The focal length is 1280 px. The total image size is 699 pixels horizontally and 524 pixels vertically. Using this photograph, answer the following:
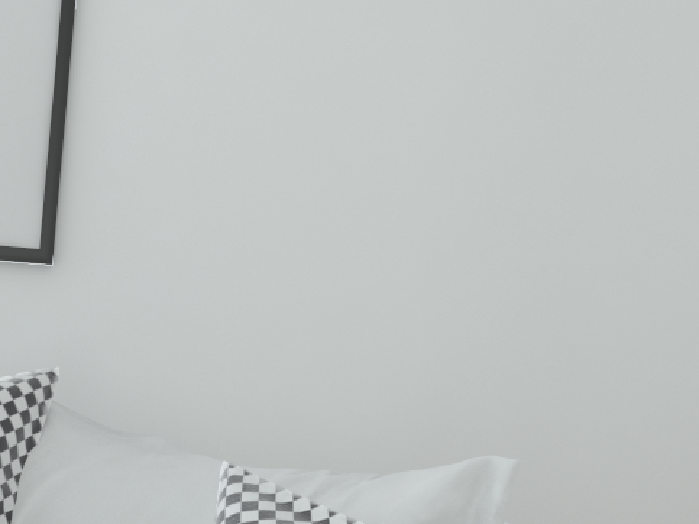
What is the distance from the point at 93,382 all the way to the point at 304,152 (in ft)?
1.44

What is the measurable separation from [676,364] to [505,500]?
81 cm

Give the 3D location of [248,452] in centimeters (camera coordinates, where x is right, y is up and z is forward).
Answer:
(-14, -26, 177)

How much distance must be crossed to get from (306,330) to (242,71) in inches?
14.8

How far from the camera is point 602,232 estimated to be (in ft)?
6.28

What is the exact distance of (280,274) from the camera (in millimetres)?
1800

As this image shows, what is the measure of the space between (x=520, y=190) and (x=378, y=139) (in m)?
0.22

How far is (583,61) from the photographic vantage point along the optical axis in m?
1.93

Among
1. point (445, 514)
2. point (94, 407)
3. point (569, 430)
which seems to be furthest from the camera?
point (569, 430)

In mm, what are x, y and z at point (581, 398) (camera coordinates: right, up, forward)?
(336, -199, 1888)

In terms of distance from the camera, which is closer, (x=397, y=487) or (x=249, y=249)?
(x=397, y=487)

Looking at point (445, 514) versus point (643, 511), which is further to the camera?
point (643, 511)

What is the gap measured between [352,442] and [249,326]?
0.22 meters

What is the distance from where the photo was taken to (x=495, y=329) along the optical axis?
1866 millimetres

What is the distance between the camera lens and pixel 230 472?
117cm

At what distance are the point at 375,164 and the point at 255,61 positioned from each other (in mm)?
224

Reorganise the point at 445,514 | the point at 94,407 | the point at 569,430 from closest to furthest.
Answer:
the point at 445,514, the point at 94,407, the point at 569,430

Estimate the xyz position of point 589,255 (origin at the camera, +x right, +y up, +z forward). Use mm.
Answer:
(351, 9, 1906)

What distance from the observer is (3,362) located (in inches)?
67.1

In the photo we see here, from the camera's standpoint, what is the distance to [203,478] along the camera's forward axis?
51.6 inches

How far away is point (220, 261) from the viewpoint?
5.85ft

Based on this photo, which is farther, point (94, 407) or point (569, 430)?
point (569, 430)

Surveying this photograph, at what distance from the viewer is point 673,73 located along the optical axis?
1.96 m
